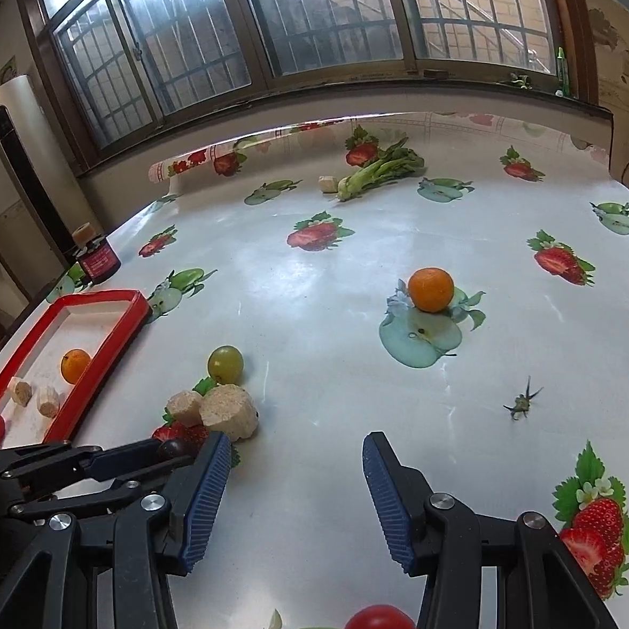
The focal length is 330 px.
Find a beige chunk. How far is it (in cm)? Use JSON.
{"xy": [227, 409], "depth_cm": 18.9}
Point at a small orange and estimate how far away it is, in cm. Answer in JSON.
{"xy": [429, 286], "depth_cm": 22.0}
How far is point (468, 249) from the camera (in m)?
0.28
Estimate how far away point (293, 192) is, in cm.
45.8
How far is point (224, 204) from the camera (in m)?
0.49
